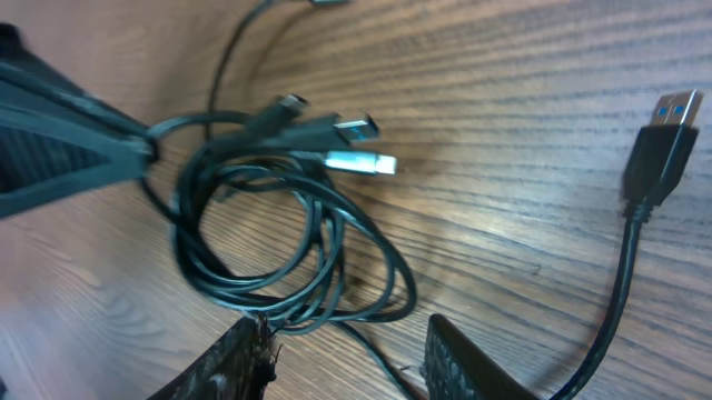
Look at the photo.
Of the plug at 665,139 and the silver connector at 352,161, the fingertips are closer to the silver connector.
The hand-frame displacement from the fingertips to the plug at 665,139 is 4.4 inches to the right, 1.5 inches up and 2.1 inches forward.
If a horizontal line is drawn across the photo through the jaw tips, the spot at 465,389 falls below it.
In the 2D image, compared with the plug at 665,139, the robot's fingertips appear lower.
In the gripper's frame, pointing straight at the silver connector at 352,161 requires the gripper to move up.
